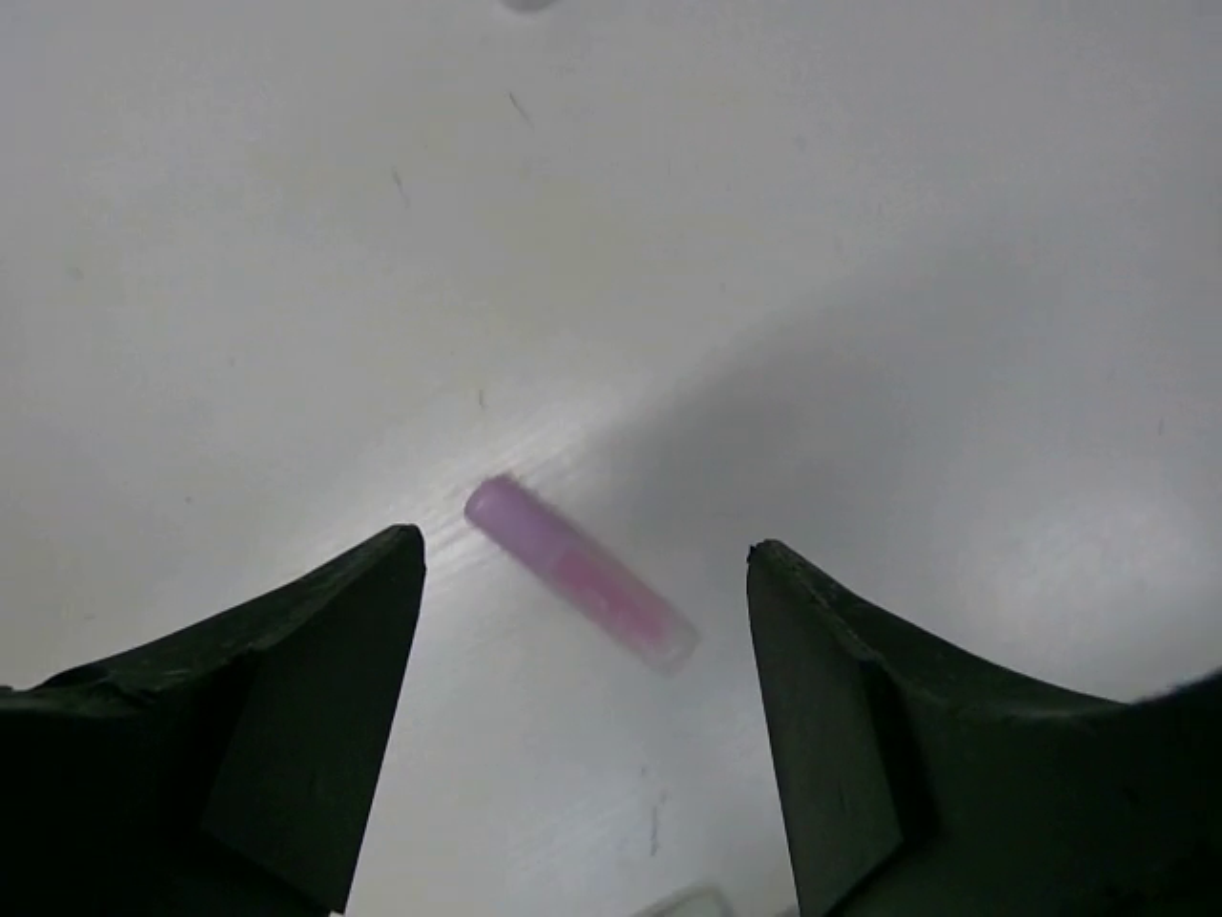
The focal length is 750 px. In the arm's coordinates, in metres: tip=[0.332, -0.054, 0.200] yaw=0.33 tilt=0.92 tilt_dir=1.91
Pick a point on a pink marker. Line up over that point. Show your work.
Pink marker: at (579, 568)
Going straight down, the gripper lands at: (603, 519)
Offset right in the image ≈ -0.011 m
Offset up in the image ≈ -0.022 m
Image right, in the arm's axes = (cos(yaw), sin(yaw)) = (cos(0.33), sin(0.33)) = (0.946, 0.324)
Image up, in the arm's axes = (-sin(yaw), cos(yaw)) = (-0.324, 0.946)
Move = offset right × image right + offset up × image up = -0.011 × (0.946, 0.324) + (-0.022) × (-0.324, 0.946) = (-0.003, -0.024) m
New position = tip + move = (0.332, -0.054) + (-0.003, -0.024) = (0.329, -0.078) m
Distance to move = √((-0.003)² + (-0.024)²) = 0.024 m
Lined up already (within 0.02 m)? 0.024 ≥ 0.02, so no
